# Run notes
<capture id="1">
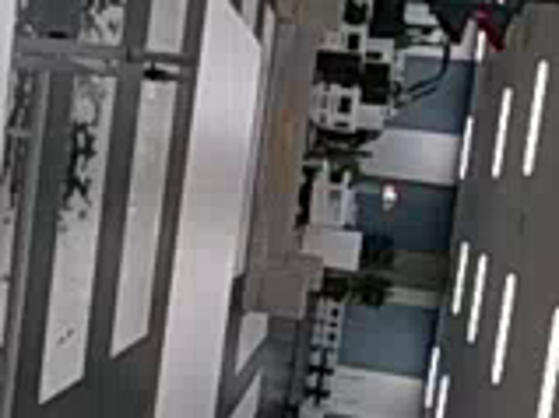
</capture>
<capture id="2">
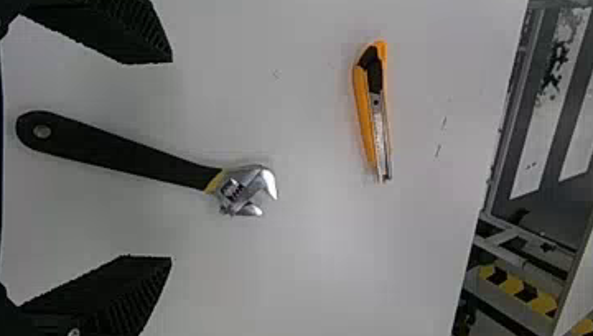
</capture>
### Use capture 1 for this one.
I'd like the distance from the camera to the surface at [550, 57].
7.84m

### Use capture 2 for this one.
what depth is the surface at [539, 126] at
2.25m

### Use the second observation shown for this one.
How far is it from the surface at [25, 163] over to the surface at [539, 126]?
2.68m

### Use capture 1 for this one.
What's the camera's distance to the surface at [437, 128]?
10.71m

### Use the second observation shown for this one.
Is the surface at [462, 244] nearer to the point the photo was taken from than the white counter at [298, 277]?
No

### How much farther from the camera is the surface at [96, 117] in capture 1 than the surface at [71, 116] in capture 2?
2.57m

